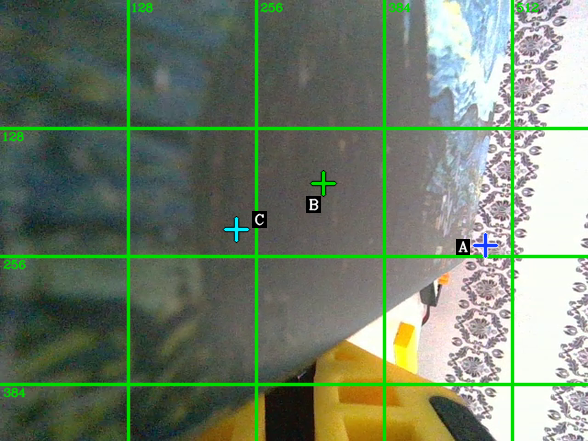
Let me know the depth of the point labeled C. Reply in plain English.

Its depth is about 4.9cm.

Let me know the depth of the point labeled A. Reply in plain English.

53.7cm or so.

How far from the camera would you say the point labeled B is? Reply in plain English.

Maybe 6.3cm.

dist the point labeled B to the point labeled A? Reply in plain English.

My estimate is 55.7cm.

